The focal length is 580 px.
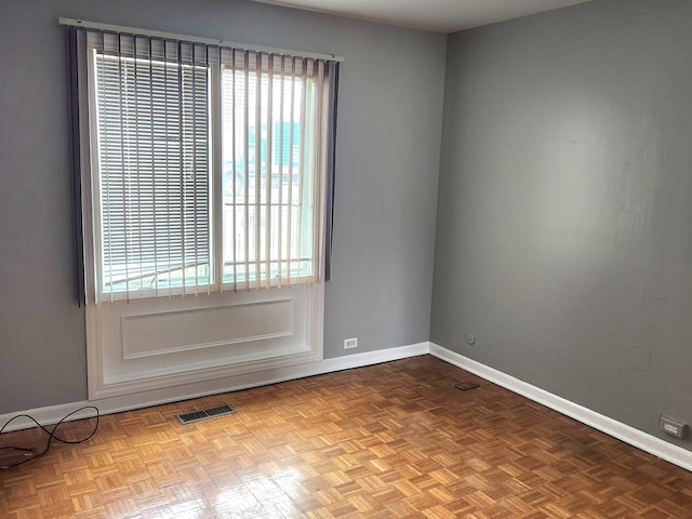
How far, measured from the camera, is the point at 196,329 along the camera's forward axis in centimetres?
374

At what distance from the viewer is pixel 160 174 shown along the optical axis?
11.2ft

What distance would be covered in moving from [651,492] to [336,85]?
299 centimetres

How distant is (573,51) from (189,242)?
103 inches

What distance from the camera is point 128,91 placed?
10.7ft

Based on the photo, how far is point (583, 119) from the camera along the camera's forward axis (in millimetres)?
3488

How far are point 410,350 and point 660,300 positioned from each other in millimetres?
2012

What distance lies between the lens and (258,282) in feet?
12.6

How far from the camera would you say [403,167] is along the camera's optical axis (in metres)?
4.40

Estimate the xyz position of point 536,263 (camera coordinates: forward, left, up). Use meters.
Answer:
(3.84, -1.26, -0.02)

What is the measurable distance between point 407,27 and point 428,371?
2537 mm

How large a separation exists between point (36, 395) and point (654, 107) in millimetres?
3746

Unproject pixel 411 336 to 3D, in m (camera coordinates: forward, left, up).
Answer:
(4.70, -0.53, -0.62)

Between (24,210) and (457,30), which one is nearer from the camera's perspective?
(24,210)

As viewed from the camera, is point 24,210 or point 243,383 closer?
point 24,210

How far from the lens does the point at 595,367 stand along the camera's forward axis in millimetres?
3514

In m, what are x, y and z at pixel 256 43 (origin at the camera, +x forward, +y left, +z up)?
(3.65, 0.56, 1.35)

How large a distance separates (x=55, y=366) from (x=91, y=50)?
1.77 meters

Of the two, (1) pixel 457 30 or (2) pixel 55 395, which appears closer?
(2) pixel 55 395

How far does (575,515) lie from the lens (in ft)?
8.59

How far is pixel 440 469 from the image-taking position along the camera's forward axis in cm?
298
